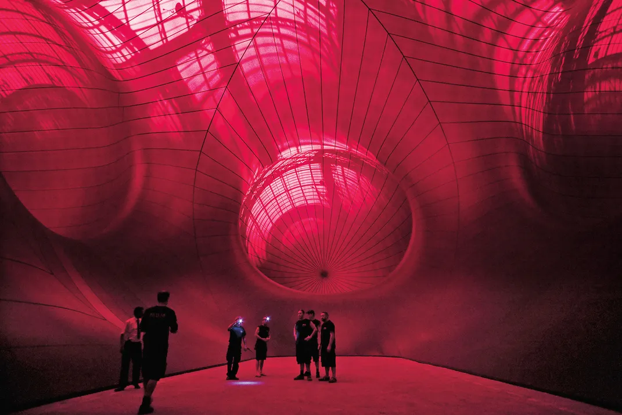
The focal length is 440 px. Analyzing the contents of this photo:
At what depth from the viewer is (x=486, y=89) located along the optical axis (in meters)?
13.0

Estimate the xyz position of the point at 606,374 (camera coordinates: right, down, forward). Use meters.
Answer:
(4.94, 2.78, 7.30)

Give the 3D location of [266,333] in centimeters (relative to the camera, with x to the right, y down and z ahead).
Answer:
(-128, 360, 1250)

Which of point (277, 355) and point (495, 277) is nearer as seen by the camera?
point (495, 277)

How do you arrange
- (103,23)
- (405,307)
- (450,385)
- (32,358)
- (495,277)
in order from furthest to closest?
(405,307), (495,277), (103,23), (450,385), (32,358)

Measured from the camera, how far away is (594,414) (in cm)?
595

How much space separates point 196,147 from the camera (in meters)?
15.9

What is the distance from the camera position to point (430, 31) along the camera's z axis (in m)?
12.1

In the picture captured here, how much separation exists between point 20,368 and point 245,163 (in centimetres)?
1205

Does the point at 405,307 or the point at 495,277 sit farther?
the point at 405,307

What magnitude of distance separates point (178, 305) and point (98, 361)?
9.19 meters

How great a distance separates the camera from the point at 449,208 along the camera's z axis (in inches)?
664

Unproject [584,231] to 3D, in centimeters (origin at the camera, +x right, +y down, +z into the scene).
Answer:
(827, 74, 1321)

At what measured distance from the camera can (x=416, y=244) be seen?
777 inches

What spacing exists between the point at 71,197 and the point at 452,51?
1328 cm

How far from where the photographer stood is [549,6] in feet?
35.5

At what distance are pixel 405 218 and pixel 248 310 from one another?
355 inches

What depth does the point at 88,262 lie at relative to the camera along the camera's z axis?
14938 mm

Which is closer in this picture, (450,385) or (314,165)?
(450,385)

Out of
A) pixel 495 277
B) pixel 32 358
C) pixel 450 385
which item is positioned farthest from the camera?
pixel 495 277

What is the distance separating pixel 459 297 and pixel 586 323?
721 cm

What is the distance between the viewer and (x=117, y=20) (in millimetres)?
11969

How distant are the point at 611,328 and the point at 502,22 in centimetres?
779
